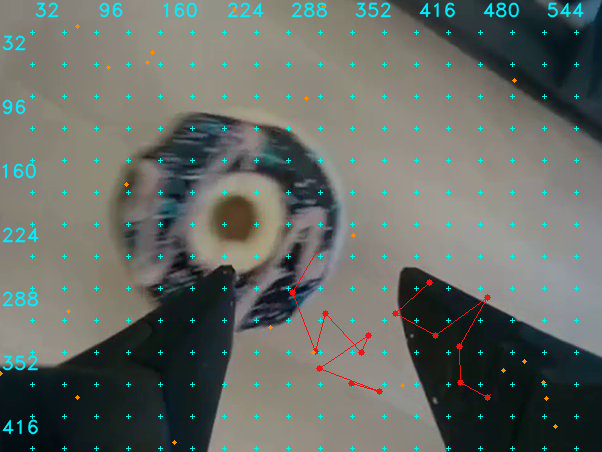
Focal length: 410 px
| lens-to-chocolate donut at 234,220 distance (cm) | 14.2 |
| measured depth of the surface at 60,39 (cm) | 16.0 |
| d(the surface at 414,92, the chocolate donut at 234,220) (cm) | 10.2 |
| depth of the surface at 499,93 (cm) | 18.8 |
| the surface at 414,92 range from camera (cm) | 18.3 |
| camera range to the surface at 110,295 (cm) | 17.3 |
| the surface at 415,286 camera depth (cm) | 9.6 |
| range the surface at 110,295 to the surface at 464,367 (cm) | 14.9 |
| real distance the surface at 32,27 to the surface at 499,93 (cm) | 20.2 |
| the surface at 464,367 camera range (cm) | 7.7 |
